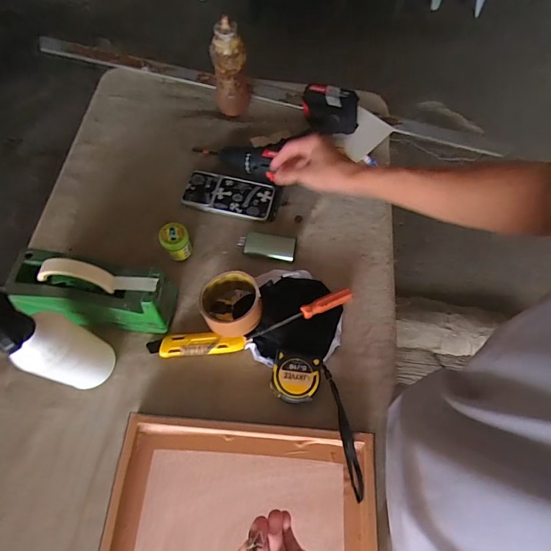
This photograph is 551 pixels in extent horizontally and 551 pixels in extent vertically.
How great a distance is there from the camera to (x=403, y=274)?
1.471 meters

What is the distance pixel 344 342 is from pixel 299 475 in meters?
0.194

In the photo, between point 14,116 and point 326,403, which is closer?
point 326,403

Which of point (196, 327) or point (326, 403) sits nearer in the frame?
point (326, 403)

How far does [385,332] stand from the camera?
1.901 feet

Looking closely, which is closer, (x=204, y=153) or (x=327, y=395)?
(x=327, y=395)

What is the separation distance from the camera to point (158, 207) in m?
0.666

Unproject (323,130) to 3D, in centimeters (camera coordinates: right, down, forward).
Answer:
(9.1, -27.2, 70.9)

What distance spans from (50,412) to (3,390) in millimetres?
80

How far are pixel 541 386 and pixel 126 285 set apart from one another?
1.502 ft

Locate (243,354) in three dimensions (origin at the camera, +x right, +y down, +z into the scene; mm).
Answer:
(-47, 117, 559)

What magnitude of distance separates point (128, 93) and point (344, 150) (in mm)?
467

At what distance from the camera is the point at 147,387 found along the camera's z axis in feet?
1.731

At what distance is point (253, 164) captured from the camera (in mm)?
665

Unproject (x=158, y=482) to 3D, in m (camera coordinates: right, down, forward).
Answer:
(-0.149, 0.263, 0.478)

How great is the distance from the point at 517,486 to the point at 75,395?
52.1 centimetres

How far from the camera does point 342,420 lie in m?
0.502

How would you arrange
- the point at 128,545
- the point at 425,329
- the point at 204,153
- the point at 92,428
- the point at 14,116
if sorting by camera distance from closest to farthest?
the point at 128,545 < the point at 92,428 < the point at 204,153 < the point at 425,329 < the point at 14,116

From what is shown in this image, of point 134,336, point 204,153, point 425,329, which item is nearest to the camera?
point 134,336

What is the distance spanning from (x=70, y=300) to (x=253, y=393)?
0.278m

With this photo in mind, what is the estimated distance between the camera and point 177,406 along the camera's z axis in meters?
0.514

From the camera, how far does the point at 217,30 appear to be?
0.624 meters

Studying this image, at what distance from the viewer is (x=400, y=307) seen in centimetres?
140.3
